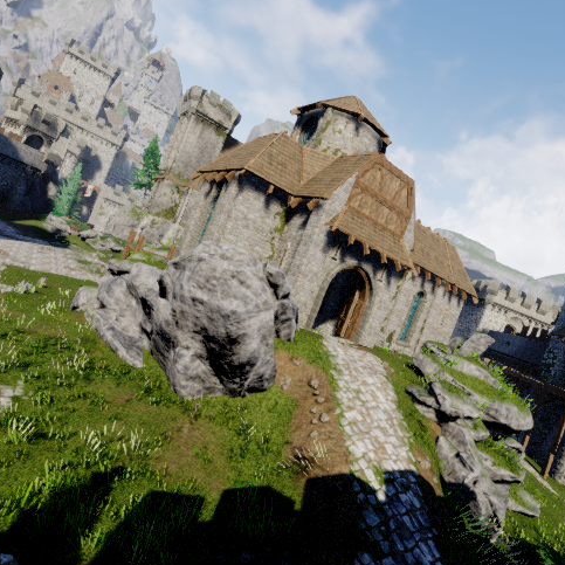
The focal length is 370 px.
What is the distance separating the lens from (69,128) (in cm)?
7841

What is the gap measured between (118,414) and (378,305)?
44.0ft

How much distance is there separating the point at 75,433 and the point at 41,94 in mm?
86880

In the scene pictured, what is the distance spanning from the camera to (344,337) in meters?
20.2

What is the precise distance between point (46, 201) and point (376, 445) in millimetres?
66225

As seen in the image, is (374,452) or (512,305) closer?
(374,452)

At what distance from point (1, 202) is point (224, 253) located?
59.2m

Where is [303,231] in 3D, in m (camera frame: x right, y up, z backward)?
(1.04, 2.53, -18.07)

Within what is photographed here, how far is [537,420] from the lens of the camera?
104 ft

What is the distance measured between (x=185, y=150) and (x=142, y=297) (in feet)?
152

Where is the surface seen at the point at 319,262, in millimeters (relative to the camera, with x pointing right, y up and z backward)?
(1759, 958, -17316)

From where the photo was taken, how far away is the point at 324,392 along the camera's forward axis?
13.3 meters

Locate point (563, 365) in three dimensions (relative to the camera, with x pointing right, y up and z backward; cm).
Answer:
(2491, -729, -3277)

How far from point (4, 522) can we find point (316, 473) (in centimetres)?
696

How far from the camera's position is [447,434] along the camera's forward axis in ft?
47.9

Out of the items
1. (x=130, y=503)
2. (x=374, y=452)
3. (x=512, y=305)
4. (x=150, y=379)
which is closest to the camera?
(x=130, y=503)

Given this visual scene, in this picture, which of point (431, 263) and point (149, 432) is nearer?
point (149, 432)

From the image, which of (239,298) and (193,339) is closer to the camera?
(239,298)

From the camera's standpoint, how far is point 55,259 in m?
33.3

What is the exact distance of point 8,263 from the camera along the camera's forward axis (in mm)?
25448

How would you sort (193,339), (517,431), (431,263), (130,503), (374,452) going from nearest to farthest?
1. (130,503)
2. (374,452)
3. (193,339)
4. (517,431)
5. (431,263)

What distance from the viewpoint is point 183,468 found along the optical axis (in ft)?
34.0

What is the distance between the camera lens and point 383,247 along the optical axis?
18401 millimetres
